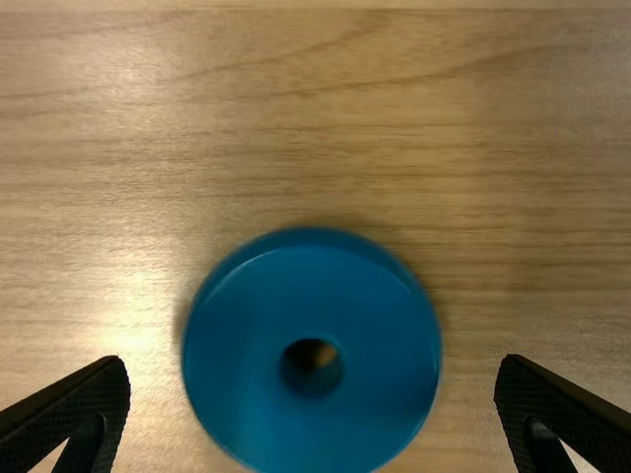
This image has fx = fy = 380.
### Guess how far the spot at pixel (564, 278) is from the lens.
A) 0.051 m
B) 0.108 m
B

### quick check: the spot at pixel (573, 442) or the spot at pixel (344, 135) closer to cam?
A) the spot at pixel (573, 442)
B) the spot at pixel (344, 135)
A

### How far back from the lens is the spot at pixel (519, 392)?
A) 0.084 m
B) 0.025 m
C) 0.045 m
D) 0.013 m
A

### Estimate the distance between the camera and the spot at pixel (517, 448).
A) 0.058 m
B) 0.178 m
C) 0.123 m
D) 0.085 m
D

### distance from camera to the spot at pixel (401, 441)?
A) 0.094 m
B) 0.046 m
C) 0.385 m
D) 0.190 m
A

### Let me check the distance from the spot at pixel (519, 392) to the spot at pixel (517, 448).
0.013 m

